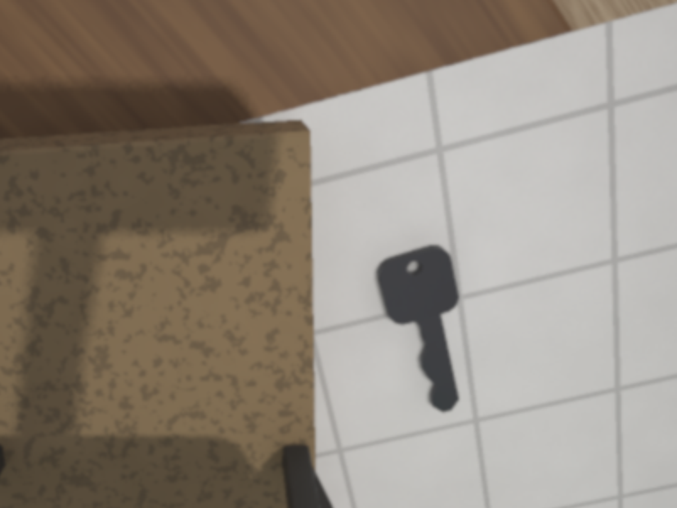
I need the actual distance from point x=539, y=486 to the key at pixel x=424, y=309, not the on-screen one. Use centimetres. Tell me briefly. I'd say 7.7 cm.
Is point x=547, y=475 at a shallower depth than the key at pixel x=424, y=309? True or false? False.
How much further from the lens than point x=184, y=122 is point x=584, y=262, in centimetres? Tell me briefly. It's 2.9 cm farther away.
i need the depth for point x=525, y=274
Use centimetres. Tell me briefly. Somewhere near 17.1 cm.
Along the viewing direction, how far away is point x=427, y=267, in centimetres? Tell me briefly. Looks like 16.1 cm.
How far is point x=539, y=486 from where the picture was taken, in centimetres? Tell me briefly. It's 19.7 cm away.
